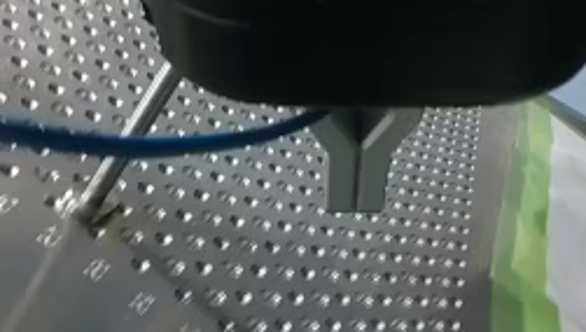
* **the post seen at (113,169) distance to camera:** 263mm
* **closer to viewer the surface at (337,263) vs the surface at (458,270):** The surface at (337,263)
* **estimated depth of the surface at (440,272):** 390mm
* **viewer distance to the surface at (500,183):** 544mm
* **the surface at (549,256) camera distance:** 496mm
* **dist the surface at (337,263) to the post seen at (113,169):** 126mm
